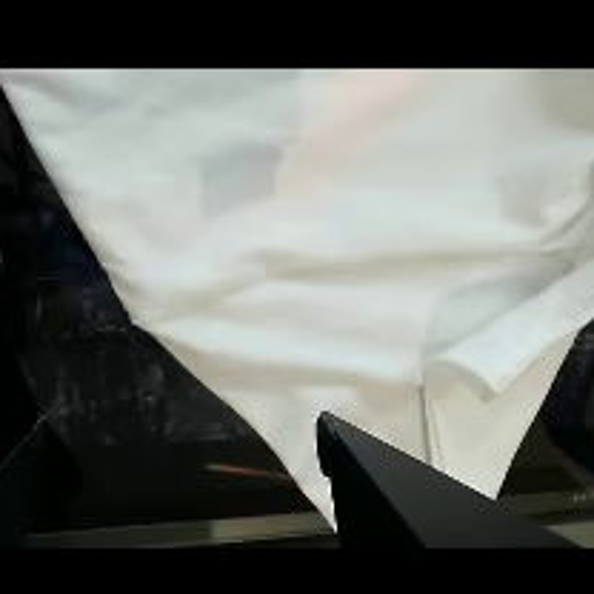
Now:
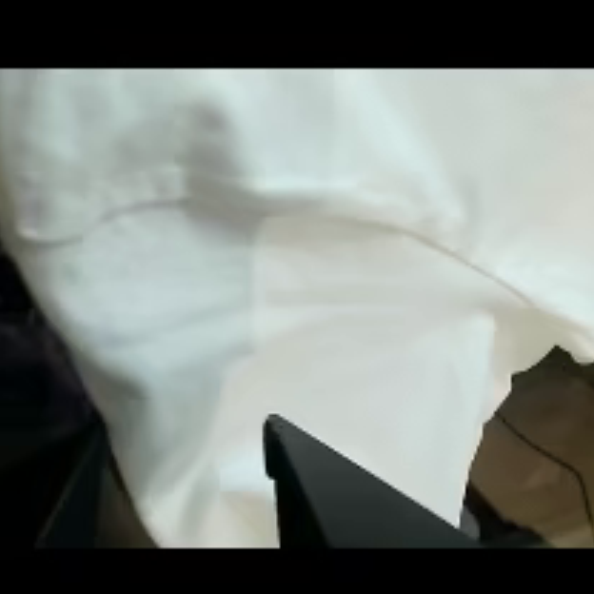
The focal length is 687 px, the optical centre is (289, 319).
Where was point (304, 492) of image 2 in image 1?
on the gripper
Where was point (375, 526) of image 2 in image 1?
on the gripper
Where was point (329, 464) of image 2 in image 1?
on the gripper
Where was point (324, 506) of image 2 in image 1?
on the gripper
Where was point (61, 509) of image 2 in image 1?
on the gripper
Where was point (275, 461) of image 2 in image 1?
on the gripper
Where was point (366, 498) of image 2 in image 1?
on the gripper
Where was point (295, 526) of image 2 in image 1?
on the gripper
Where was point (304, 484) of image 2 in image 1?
on the gripper
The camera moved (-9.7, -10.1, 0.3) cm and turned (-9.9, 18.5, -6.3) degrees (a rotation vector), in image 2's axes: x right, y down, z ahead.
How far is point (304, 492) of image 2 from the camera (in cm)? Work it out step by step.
In image 1: it moves with the camera, so can't triangulate
Depth ≈ 12.5 cm
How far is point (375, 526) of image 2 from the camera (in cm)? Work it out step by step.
In image 1: it moves with the camera, so can't triangulate
Depth ≈ 10.6 cm
